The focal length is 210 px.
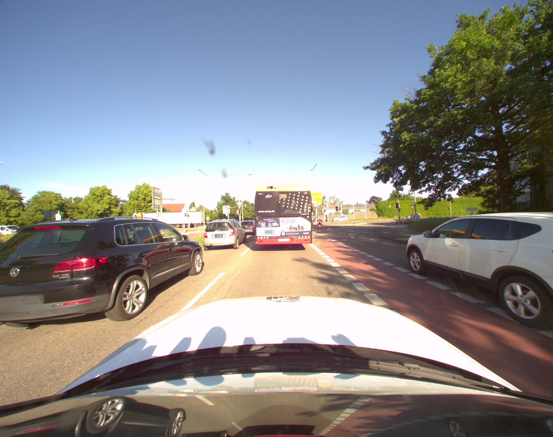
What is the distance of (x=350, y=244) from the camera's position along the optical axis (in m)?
11.4

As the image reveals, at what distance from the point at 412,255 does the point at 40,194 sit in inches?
3310

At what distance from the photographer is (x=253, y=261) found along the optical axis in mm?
7597

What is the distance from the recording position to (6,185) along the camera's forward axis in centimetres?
5793

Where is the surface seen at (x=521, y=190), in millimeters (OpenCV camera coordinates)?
(17875, -2001, 15365)

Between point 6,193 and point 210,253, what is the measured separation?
8305 cm

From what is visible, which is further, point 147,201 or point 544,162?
point 147,201

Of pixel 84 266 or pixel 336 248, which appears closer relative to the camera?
pixel 84 266

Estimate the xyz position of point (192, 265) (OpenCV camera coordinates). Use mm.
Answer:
(-2417, 1309, 5726)

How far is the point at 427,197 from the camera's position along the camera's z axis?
16083 mm

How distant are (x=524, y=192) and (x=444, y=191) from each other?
530 cm

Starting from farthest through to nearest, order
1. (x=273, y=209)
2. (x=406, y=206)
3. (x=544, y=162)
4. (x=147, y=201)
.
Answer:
1. (x=406, y=206)
2. (x=147, y=201)
3. (x=544, y=162)
4. (x=273, y=209)

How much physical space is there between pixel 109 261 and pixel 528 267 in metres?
5.86

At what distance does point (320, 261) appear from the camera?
724 cm

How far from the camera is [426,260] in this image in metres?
5.09

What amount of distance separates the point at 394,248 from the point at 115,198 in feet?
271

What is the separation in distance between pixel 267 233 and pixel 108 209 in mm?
65387

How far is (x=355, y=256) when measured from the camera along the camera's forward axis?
26.5 ft

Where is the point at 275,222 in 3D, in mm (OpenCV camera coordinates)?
(-223, 208, 9135)

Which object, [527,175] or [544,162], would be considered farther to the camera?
[527,175]

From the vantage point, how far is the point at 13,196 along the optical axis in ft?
196

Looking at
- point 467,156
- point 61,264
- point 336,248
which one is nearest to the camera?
point 61,264

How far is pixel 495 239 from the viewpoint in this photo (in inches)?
133
